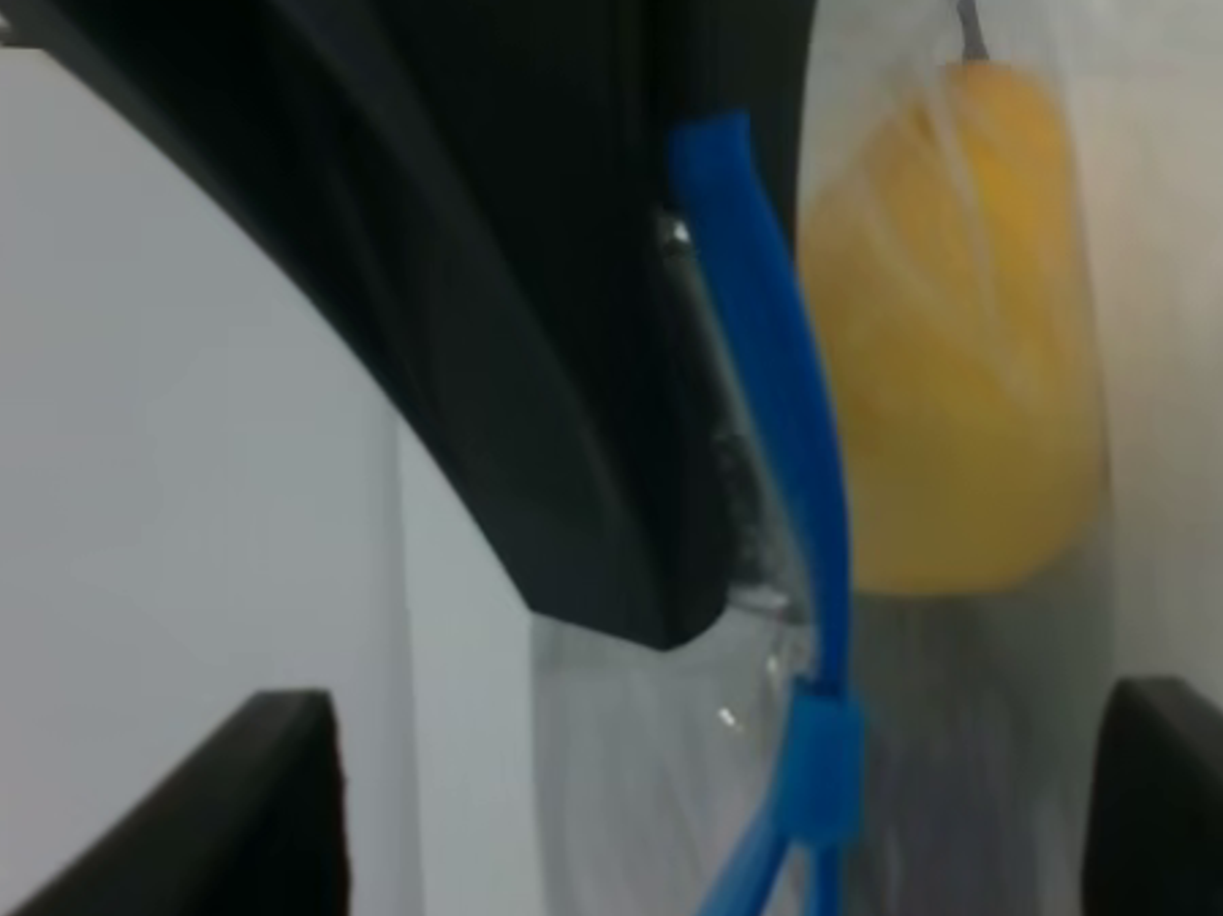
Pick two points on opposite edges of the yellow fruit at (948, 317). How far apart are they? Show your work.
True size ~ 8.0 cm
Endpoints: (920, 87), (982, 591)
Apparent size = sqrt((982 - 920)**2 + (591 - 87)**2) = 508 px
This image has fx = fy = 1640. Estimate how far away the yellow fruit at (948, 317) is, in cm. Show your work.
Distance from the camera = focal length * true size / apparent size = 1640 * 8.0 / 508 = 25.8 cm
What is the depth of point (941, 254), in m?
0.23
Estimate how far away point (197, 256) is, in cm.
51.4
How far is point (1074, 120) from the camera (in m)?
0.27
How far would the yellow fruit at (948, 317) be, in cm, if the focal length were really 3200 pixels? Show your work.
Distance from the camera = focal length * true size / apparent size = 3200 * 8.0 / 508 = 50.4 cm
